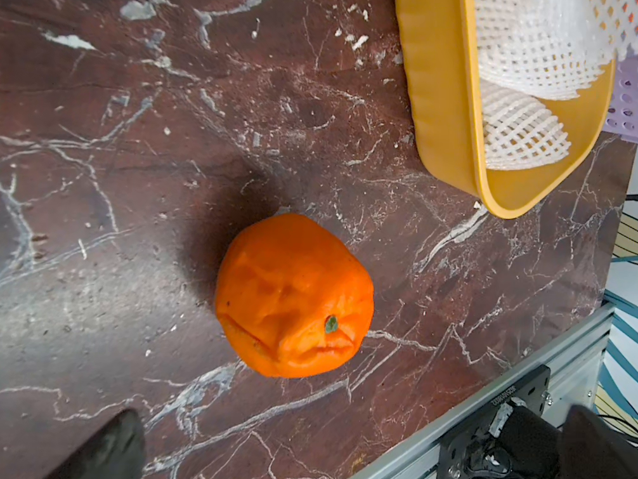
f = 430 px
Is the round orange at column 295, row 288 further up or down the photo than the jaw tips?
The round orange at column 295, row 288 is further up in the photo.
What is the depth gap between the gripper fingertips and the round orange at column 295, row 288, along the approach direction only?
Roughly 85 millimeters ahead of the tips.
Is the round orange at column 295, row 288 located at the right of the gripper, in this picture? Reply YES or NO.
NO
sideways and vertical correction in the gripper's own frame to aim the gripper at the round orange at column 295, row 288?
Move 24 millimeters to the left and 35 millimeters down.
